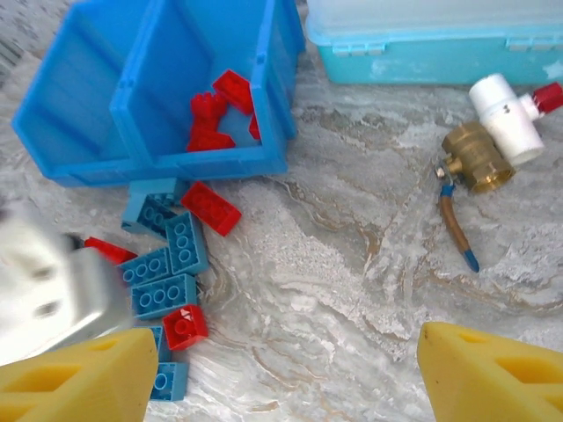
**Question:** Is the pale-blue case at pixel 432,35 less or more of a hazard to an arm working on the left side of the view than to one on the right?
**Answer:** less

**Question:** If someone looks at this photo as it is, which side, left or right, should they search for the brass-and-white fitting at pixel 489,145?
**Answer:** right

